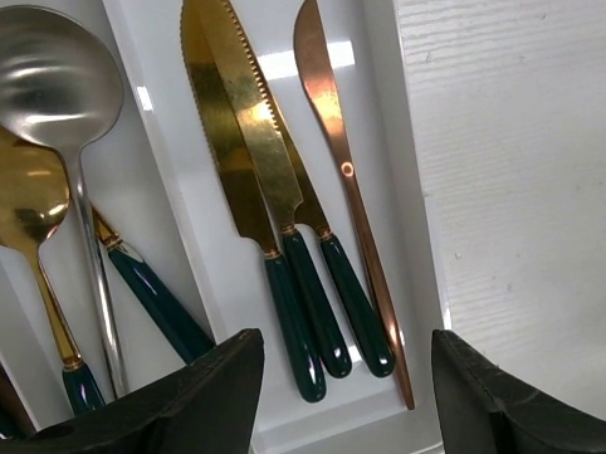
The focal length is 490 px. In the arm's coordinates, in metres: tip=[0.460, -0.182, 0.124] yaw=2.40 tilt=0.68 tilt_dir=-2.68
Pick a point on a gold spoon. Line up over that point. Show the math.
Gold spoon: pixel (11, 181)
Where the gripper would land: (297, 271)
Offset right in the picture ≈ -0.112 m
Offset up in the picture ≈ 0.045 m
Picture right, in the arm's axes = (cos(yaw), sin(yaw)) = (cos(2.40), sin(2.40)) = (-0.737, 0.675)
Picture up, in the arm's axes = (-sin(yaw), cos(yaw)) = (-0.675, -0.737)
Move = offset right × picture right + offset up × picture up = -0.112 × (-0.737, 0.675) + 0.045 × (-0.675, -0.737) = (0.052, -0.109) m
New position = tip + move = (0.460, -0.182) + (0.052, -0.109) = (0.512, -0.291) m
Distance to move = √(0.052² + (-0.109)²) = 0.121 m
Lined up before moving (within 0.02 m)? 0.121 ≥ 0.02, so no
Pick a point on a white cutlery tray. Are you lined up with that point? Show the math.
White cutlery tray: pixel (151, 177)
Where the gripper would land: (297, 271)
Offset right in the picture ≈ -0.061 m
Offset up in the picture ≈ 0.044 m
Picture right, in the arm's axes = (cos(yaw), sin(yaw)) = (cos(2.40), sin(2.40)) = (-0.737, 0.675)
Picture up, in the arm's axes = (-sin(yaw), cos(yaw)) = (-0.675, -0.737)
Move = offset right × picture right + offset up × picture up = -0.061 × (-0.737, 0.675) + 0.044 × (-0.675, -0.737) = (0.015, -0.074) m
New position = tip + move = (0.460, -0.182) + (0.015, -0.074) = (0.475, -0.256) m
Distance to move = √(0.015² + (-0.074)²) = 0.076 m
Lined up (within 0.02 m)? 0.076 ≥ 0.02, so no
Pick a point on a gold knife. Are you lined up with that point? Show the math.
Gold knife: pixel (311, 49)
Where the gripper would land: (297, 271)
Offset right in the picture ≈ 0.011 m
Offset up in the picture ≈ 0.099 m
Picture right, in the arm's axes = (cos(yaw), sin(yaw)) = (cos(2.40), sin(2.40)) = (-0.737, 0.675)
Picture up, in the arm's axes = (-sin(yaw), cos(yaw)) = (-0.675, -0.737)
Move = offset right × picture right + offset up × picture up = 0.011 × (-0.737, 0.675) + 0.099 × (-0.675, -0.737) = (-0.075, -0.066) m
New position = tip + move = (0.460, -0.182) + (-0.075, -0.066) = (0.385, -0.248) m
Distance to move = √((-0.075)² + (-0.066)²) = 0.100 m
Lined up (within 0.02 m)? 0.100 ≥ 0.02, so no
